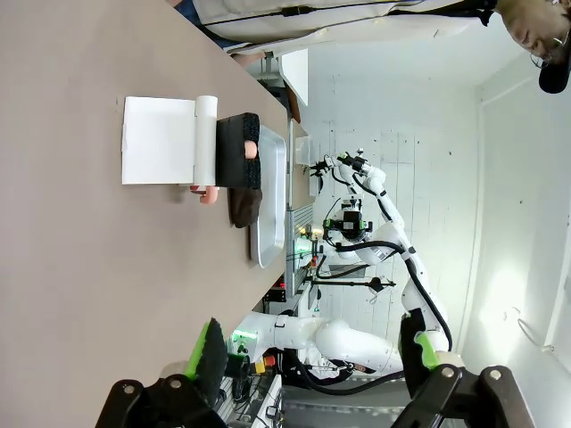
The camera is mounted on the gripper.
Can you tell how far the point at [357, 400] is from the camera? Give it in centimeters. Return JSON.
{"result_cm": 330.9}
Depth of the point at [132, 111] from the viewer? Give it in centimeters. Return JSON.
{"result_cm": 32.8}
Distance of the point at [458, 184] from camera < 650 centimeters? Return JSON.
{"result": true}
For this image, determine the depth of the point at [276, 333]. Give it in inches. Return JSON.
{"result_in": 40.7}
